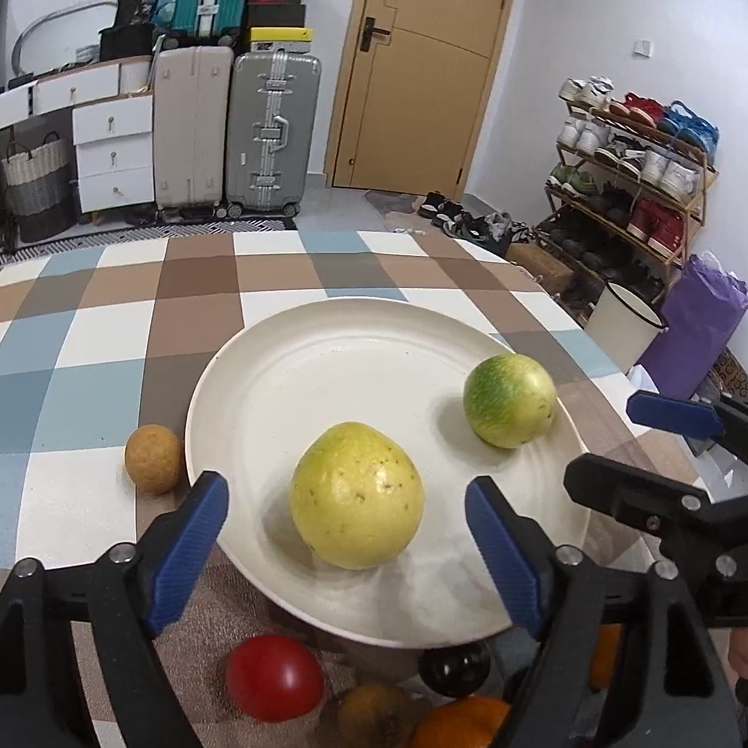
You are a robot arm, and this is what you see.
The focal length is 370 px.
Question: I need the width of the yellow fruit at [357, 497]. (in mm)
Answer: Around 47 millimetres across.

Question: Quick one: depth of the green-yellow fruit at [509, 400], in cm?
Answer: It's about 16.7 centimetres away.

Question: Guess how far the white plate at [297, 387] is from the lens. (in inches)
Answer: It's 8.0 inches away.

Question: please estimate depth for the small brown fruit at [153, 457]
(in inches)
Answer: Close to 5.3 inches.

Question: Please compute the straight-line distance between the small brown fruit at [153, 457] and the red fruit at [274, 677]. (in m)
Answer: Around 0.095 metres, point to point.

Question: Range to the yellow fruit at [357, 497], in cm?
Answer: The depth is 11.1 centimetres.

